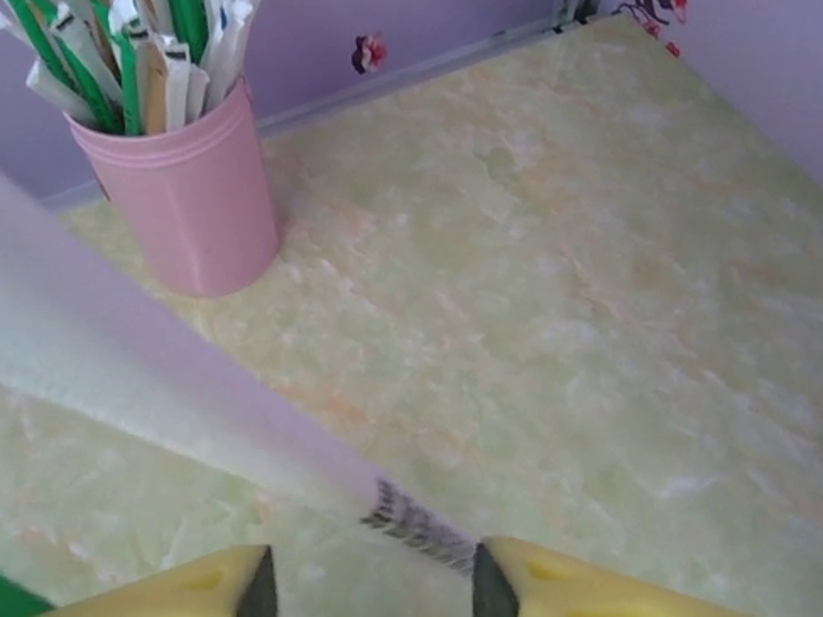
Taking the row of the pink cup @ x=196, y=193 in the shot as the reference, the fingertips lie below it.
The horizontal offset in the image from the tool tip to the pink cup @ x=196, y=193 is 4.0 inches to the left.
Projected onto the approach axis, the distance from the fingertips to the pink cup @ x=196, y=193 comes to 12.5 inches.
